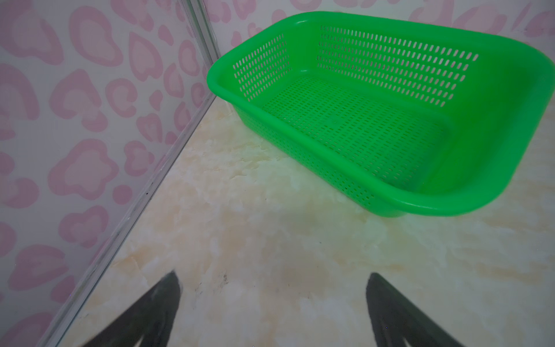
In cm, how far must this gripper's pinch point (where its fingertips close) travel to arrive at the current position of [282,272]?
14.0

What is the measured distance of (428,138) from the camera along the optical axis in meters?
0.281

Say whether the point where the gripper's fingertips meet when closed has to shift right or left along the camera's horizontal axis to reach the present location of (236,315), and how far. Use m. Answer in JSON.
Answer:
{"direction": "left", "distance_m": 0.036}

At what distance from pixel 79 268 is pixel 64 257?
31mm

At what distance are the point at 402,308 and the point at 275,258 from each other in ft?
0.575

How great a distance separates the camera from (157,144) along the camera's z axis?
410 millimetres

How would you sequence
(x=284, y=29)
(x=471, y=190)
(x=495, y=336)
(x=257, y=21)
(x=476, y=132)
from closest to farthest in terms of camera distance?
(x=471, y=190), (x=495, y=336), (x=476, y=132), (x=284, y=29), (x=257, y=21)

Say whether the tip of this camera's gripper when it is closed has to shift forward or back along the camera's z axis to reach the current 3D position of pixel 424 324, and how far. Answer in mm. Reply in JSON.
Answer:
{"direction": "back", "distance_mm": 32}

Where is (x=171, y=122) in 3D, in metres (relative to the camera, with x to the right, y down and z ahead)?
(-0.222, -0.106, 0.437)

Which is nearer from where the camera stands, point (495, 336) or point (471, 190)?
point (471, 190)

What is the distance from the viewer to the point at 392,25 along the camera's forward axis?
0.959ft

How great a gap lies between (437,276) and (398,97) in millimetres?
254

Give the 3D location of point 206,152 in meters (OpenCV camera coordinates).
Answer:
(-0.115, -0.034, 0.351)

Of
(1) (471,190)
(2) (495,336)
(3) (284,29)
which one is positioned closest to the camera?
(1) (471,190)

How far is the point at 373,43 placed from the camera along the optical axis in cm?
31.6

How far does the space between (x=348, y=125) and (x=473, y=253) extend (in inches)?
8.23

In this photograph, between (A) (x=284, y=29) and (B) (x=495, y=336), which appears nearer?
(B) (x=495, y=336)

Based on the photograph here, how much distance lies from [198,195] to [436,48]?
15.43 inches

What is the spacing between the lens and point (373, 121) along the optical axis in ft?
1.035

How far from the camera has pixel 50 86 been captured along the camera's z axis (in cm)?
25.1

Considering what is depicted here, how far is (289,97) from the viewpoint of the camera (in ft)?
1.273

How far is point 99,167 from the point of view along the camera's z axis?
31.4 cm

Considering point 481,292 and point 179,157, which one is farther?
point 179,157

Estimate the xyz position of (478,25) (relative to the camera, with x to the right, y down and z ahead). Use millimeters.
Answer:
(367, -242, 343)

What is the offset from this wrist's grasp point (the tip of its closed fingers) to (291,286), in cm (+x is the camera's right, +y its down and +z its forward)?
(2.3, 6.6, 11.9)

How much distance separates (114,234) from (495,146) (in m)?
0.509

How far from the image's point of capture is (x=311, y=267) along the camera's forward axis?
220 millimetres
